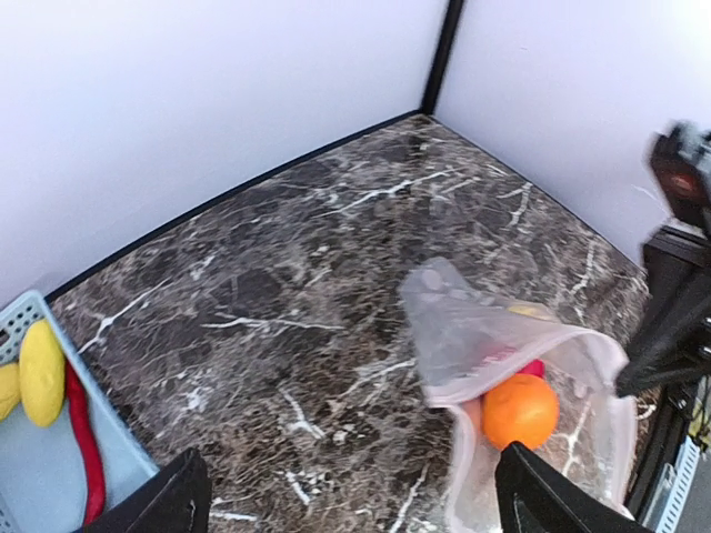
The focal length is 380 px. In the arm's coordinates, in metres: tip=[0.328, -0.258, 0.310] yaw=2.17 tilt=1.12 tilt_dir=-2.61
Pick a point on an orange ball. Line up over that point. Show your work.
Orange ball: at (522, 408)
Going straight down, the gripper lands at: (314, 516)
Gap right in the picture ~ 0.172 m
Gap up in the picture ~ 0.076 m
Picture right, in the arm's axes = (cos(yaw), sin(yaw)) = (cos(2.17), sin(2.17)) = (-0.564, 0.826)
Picture up, in the arm's axes = (-sin(yaw), cos(yaw)) = (-0.826, -0.564)
Move = gap right * picture right + gap up * picture up = 0.172 * (-0.564, 0.826) + 0.076 * (-0.826, -0.564) = (-0.160, 0.099) m
New position = tip + move = (0.328, -0.258) + (-0.160, 0.099) = (0.168, -0.159) m
Length of the move = sqrt((-0.160)**2 + 0.099**2) = 0.188 m
Lined up already (within 0.02 m)? 0.188 >= 0.02, so no
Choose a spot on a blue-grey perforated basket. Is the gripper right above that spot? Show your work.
Blue-grey perforated basket: at (40, 454)
Going straight down, the gripper lands at: (314, 516)
Gap right in the picture ~ -0.312 m
Gap up in the picture ~ 0.012 m
Picture right, in the arm's axes = (cos(yaw), sin(yaw)) = (cos(2.17), sin(2.17)) = (-0.564, 0.826)
Picture up, in the arm's axes = (-sin(yaw), cos(yaw)) = (-0.826, -0.564)
Move = gap right * picture right + gap up * picture up = -0.312 * (-0.564, 0.826) + 0.012 * (-0.826, -0.564) = (0.166, -0.264) m
New position = tip + move = (0.328, -0.258) + (0.166, -0.264) = (0.494, -0.522) m
Length of the move = sqrt(0.166**2 + (-0.264)**2) = 0.312 m
Lined up (within 0.02 m)? 0.312 >= 0.02, so no
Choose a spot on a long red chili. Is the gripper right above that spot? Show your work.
Long red chili: at (74, 389)
Going straight down, the gripper lands at: (314, 516)
Gap right in the picture ~ -0.275 m
Gap up in the picture ~ 0.094 m
Picture right, in the arm's axes = (cos(yaw), sin(yaw)) = (cos(2.17), sin(2.17)) = (-0.564, 0.826)
Picture up, in the arm's axes = (-sin(yaw), cos(yaw)) = (-0.826, -0.564)
Move = gap right * picture right + gap up * picture up = -0.275 * (-0.564, 0.826) + 0.094 * (-0.826, -0.564) = (0.077, -0.280) m
New position = tip + move = (0.328, -0.258) + (0.077, -0.280) = (0.405, -0.538) m
Length of the move = sqrt(0.077**2 + (-0.280)**2) = 0.290 m
Lined up (within 0.02 m)? 0.290 >= 0.02, so no
